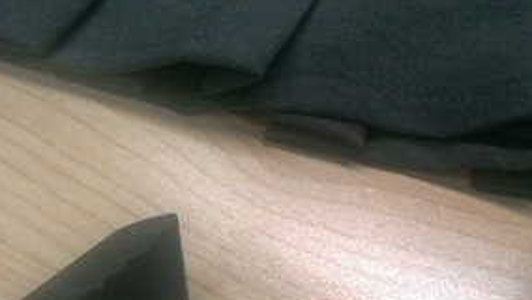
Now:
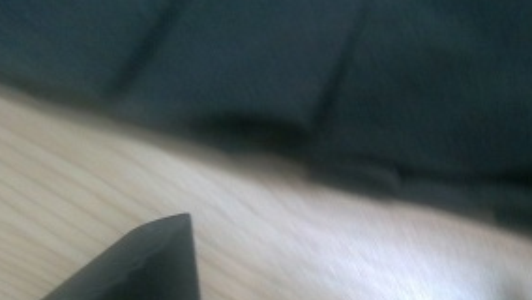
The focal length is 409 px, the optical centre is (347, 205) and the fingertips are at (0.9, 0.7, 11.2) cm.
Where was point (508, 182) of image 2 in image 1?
[484, 140]
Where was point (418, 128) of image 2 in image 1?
[386, 82]
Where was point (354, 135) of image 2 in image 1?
[317, 91]
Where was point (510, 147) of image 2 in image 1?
[486, 99]
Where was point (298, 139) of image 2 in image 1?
[254, 96]
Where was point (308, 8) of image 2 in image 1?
out of view
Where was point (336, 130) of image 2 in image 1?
[296, 85]
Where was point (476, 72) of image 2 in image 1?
[452, 23]
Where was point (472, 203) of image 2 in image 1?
[444, 162]
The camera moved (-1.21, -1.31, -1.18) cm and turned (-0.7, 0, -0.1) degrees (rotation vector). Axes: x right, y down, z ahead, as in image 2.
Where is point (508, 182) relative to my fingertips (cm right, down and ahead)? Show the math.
Same point in image 1: (484, 140)
Lens distortion: small
Without the rotation = (484, 140) rotated by (0.7, 0, 0.1) degrees = (484, 135)
Parallax in y = 135 - 182 = -47 px
Pixels from centre = 135 - 205 = -70 px
Depth = (focal length × move down - pixels from centre × move ahead) / parallax = (409 × (-1.31) - (-70) × (-1.18)) / (-47) = (-535.79 - 82.6) / (-47) = -618.39 / (-47) = 13.2 cm
Right of the camera = (x - centre x) × depth / focal length = (508 - 347) × 13.2 / 409 = 5.2 cm
Down from the camera = (y - centre y) × depth / focal length = (182 - 205) × 13.2 / 409 = -0.7 cm
From the fingertips = (right, down, depth) - fingertips = (5.2, -0.7, 13.2) - (0.9, 0.7, 11.2) = (4.3, -1.4, 2.0) cm
Would closing now pinch that exact spot? no
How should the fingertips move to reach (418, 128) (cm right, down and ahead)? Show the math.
Same point in image 1: (386, 82)
Lens distortion: small
Without the rotation = (386, 82) rotated by (0.7, 0, 0.1) degrees = (386, 77)
Parallax in y = 77 - 128 = -51 px
Pixels from centre = 77 - 205 = -128 px
Depth = (focal length × move down - pixels from centre × move ahead) / parallax = (409 × (-1.31) - (-128) × (-1.18)) / (-51) = (-535.79 - 151.04) / (-51) = -686.83 / (-51) = 13.5 cm
Right of the camera = (x - centre x) × depth / focal length = (418 - 347) × 13.5 / 409 = 2.3 cm
Down from the camera = (y - centre y) × depth / focal length = (128 - 205) × 13.5 / 409 = -2.5 cm
From the fingertips = (right, down, depth) - fingertips = (2.3, -2.5, 13.5) - (0.9, 0.7, 11.2) = (1.4, -3.2, 2.3) cm
Would closing now pinch that exact spot? no
